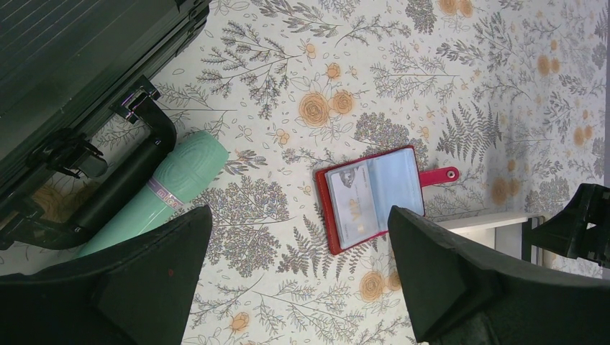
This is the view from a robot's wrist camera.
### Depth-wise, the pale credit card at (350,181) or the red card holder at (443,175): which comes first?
the pale credit card

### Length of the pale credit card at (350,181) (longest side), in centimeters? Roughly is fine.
9 cm

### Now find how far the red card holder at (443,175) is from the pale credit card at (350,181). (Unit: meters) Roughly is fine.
0.15 m

